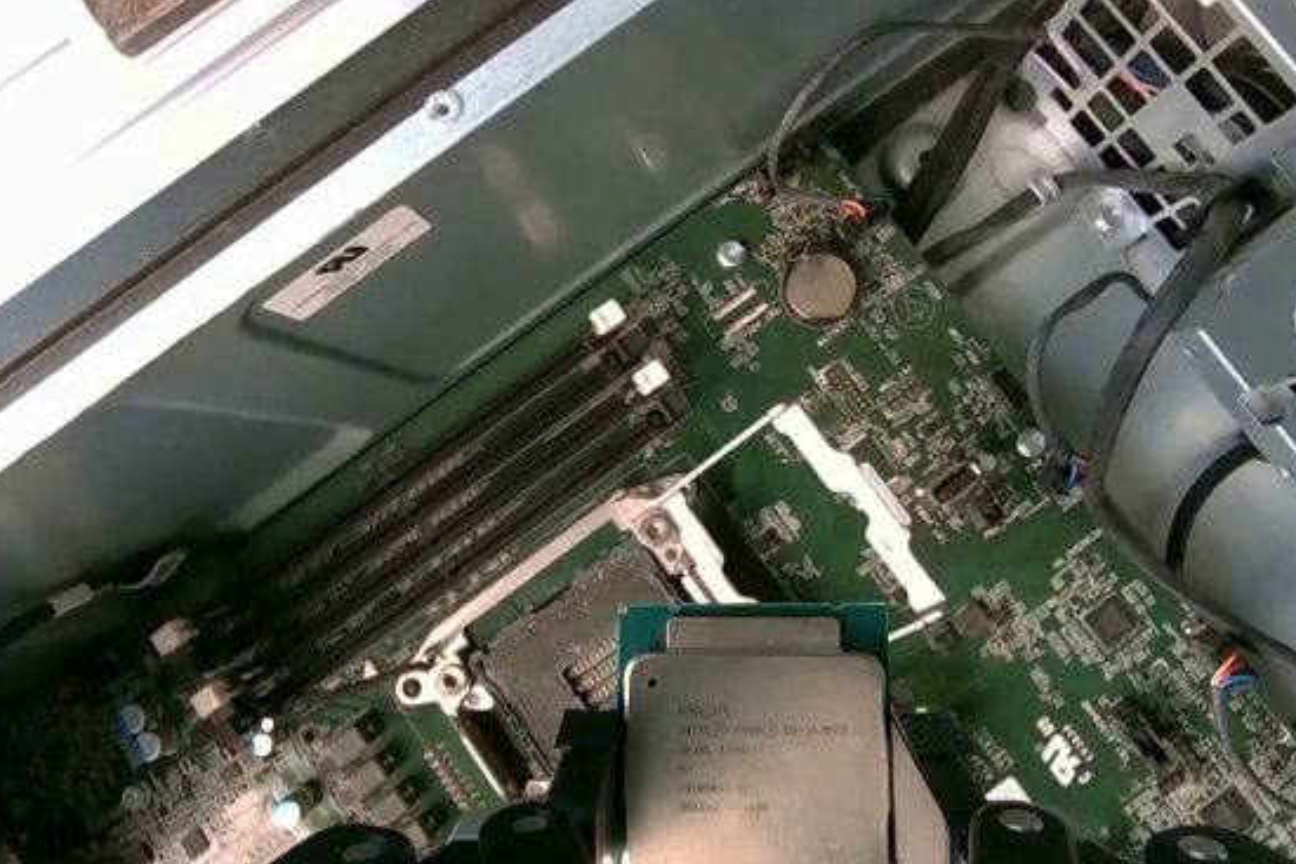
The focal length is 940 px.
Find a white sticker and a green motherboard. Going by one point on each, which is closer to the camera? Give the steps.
White sticker: pixel (399, 229), depth ≈ 16.4 cm
Green motherboard: pixel (776, 307), depth ≈ 27.0 cm
Compare the depths: 16.4 < 27.0
Closer: white sticker
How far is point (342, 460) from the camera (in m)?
0.27
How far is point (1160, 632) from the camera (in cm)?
25.5
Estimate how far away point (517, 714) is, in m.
0.26
